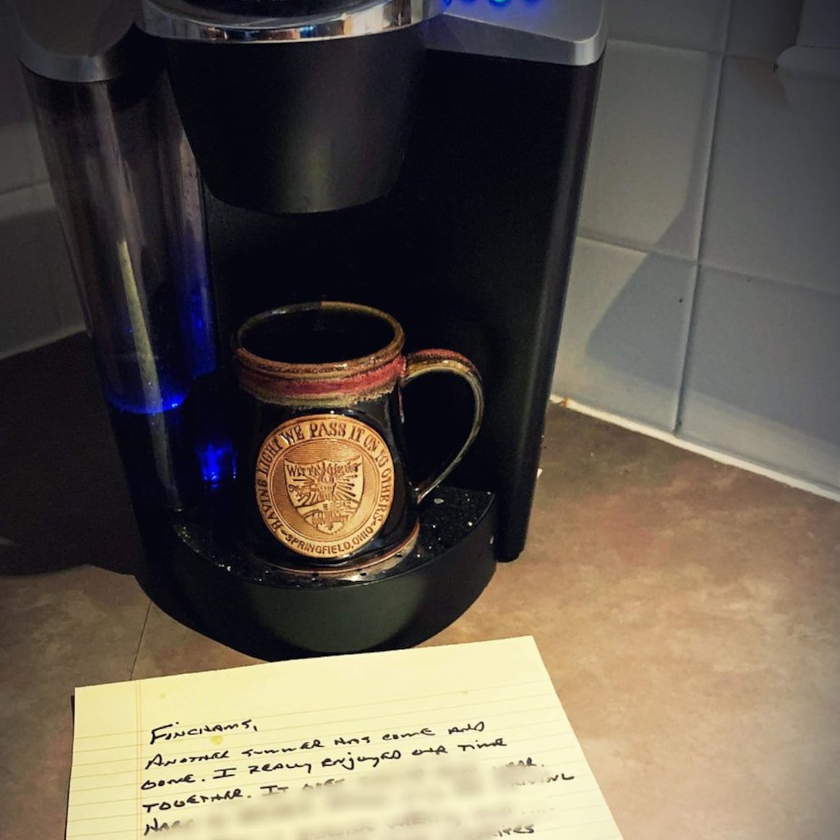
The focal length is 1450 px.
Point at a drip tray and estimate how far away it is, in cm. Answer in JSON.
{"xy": [327, 602], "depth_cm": 63.2}
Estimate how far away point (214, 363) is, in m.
0.679
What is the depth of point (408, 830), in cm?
56.8
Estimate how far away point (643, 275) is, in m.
0.801
